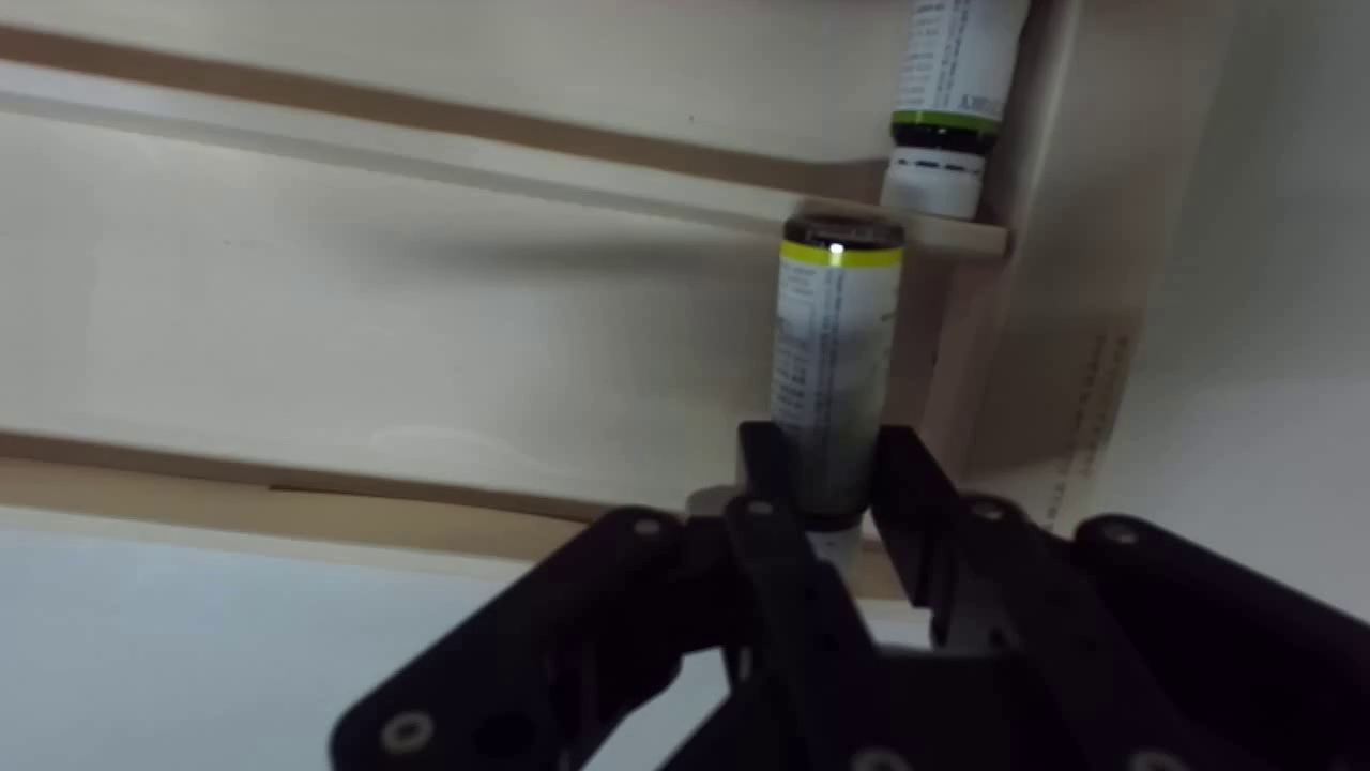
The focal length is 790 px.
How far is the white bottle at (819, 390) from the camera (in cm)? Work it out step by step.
Actual span ≈ 2.3 cm
Edge pixels: (771, 385), (884, 397)
Span in pixels = √((884 - 771)² + (397 - 385)²) = 114 px
Distance from the camera = focal length × actual span / span in pixels = 790 × 2.3 / 114 = 15.9 cm
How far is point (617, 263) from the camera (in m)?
0.188
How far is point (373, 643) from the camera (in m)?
0.213
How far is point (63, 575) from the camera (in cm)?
20.0
